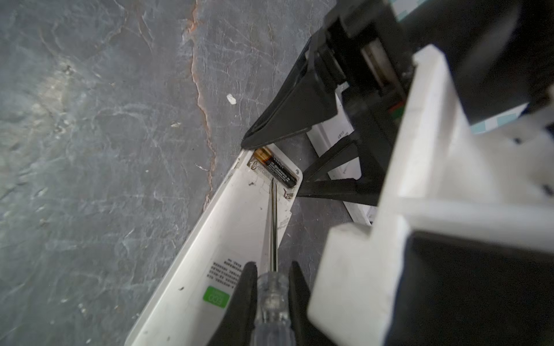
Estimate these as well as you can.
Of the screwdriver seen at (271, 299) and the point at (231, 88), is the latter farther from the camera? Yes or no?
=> Yes.
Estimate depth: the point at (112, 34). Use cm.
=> It's roughly 11.2cm from the lens.
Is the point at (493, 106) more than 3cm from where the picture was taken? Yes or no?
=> Yes.
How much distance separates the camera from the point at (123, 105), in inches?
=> 4.3in, roughly.
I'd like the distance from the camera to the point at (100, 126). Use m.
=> Approximately 0.103m.
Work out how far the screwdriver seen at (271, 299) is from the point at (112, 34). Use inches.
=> The distance is about 6.1in.
